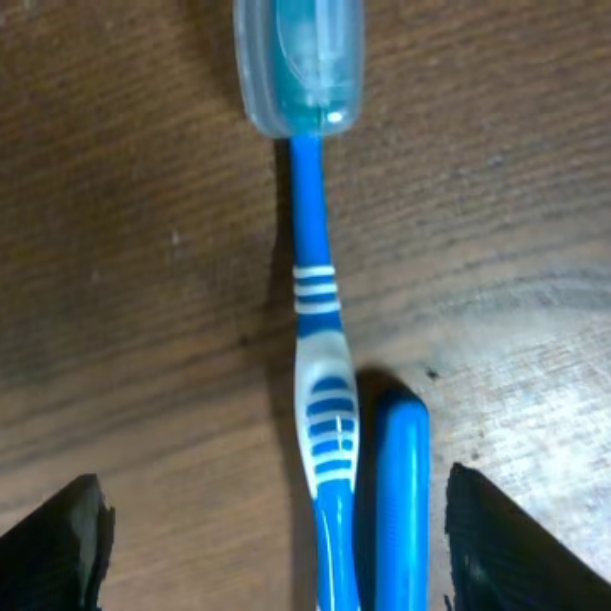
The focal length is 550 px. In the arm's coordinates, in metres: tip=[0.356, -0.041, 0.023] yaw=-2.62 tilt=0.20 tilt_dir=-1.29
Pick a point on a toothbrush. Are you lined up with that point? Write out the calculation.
Toothbrush: pixel (326, 399)
Going straight down, the gripper lands at: (248, 423)
Gap right in the picture ≈ 0.015 m
Gap up in the picture ≈ 0.011 m
Picture right, in the arm's axes = (cos(yaw), sin(yaw)) = (cos(-2.62), sin(-2.62)) = (-0.867, -0.498)
Picture up, in the arm's axes = (-sin(yaw), cos(yaw)) = (0.498, -0.867)
Move = gap right × picture right + gap up × picture up = 0.015 × (-0.867, -0.498) + 0.011 × (0.498, -0.867) = (-0.008, -0.017) m
Goal = tip + move = (0.356, -0.041) + (-0.008, -0.017) = (0.348, -0.058) m
Distance to move = √((-0.008)² + (-0.017)²) = 0.019 m
Lined up (within 0.02 m)? 0.019 < 0.02, so yes
